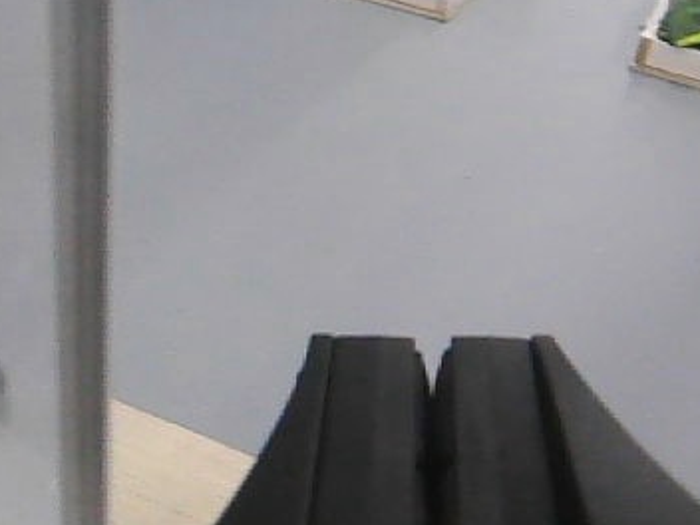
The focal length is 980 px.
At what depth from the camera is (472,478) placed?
0.294 ft

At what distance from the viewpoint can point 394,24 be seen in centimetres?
251.0

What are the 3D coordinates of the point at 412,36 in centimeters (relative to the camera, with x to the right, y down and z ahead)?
(15.5, -57.5, 245.4)

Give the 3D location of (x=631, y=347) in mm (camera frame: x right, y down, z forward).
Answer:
(454, 138, 1590)

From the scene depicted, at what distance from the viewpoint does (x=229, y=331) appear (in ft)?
5.03

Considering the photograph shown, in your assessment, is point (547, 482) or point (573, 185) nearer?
point (547, 482)

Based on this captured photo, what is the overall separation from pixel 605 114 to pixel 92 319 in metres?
2.01

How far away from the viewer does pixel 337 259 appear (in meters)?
1.70

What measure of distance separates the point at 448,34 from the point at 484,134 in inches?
19.90

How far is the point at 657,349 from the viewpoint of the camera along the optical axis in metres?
1.59

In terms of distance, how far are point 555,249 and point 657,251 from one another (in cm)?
19.8

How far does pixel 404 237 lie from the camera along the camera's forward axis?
5.798ft

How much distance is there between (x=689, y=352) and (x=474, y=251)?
402 mm

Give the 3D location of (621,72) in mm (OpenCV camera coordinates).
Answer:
(682, -477, 2404)

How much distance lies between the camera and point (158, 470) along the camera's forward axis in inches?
51.29

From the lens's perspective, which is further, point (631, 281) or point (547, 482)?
point (631, 281)

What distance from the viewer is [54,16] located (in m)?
0.29

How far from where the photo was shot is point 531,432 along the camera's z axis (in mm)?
96

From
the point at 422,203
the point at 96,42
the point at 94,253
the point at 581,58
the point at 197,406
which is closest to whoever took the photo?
the point at 96,42

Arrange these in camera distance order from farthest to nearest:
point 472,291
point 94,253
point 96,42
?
point 472,291
point 94,253
point 96,42

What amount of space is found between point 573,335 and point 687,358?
0.605 feet

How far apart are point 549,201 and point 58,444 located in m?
1.60
